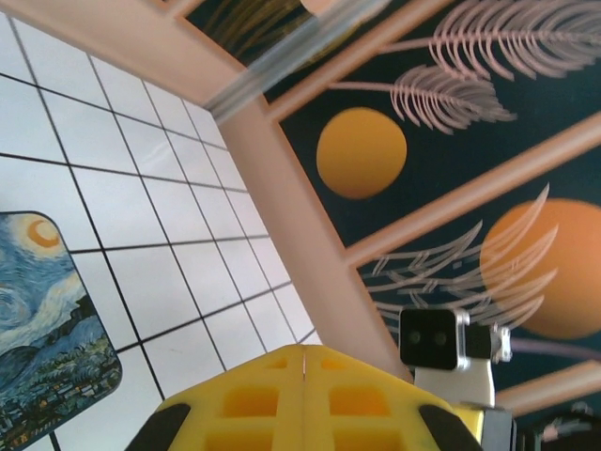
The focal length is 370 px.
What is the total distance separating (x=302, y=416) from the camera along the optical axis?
0.199 feet

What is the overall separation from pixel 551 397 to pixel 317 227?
50.4 cm

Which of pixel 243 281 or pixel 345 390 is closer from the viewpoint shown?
pixel 345 390

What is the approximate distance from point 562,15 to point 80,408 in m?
0.83

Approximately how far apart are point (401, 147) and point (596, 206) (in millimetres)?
330

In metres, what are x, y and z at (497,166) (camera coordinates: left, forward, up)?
(-0.348, 0.647, 0.107)

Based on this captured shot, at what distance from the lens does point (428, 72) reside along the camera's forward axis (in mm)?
687

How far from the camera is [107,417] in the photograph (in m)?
0.29

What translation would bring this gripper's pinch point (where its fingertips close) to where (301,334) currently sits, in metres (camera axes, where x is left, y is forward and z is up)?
(-0.004, 0.554, -0.153)

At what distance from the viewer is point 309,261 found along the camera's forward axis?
769 millimetres

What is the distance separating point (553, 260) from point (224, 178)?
1.932ft

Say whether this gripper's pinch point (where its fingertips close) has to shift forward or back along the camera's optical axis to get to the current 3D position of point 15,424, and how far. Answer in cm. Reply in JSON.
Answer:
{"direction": "forward", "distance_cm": 8.6}

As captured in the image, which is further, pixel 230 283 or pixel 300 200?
pixel 300 200

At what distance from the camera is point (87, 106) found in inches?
18.01

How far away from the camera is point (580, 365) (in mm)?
608

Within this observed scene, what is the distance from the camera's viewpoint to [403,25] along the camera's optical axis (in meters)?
0.70

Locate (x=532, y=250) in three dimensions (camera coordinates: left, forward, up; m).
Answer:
(-0.400, 0.629, -0.039)

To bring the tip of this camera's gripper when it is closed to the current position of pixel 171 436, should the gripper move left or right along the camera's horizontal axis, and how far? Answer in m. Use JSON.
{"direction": "left", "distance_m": 0.021}

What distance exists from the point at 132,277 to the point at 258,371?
0.35 m

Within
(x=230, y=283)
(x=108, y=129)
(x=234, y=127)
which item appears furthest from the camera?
(x=234, y=127)

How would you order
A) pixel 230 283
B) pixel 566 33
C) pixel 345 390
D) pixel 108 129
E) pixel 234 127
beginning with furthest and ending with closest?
1. pixel 234 127
2. pixel 566 33
3. pixel 230 283
4. pixel 108 129
5. pixel 345 390

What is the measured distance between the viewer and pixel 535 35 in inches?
24.59

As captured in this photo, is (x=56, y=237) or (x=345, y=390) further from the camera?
(x=56, y=237)

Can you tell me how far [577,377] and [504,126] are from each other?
43.7 centimetres

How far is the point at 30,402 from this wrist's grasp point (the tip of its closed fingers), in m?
0.18

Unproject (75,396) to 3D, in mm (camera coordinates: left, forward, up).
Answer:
(127, 209, -96)

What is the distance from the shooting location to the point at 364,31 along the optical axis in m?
0.73
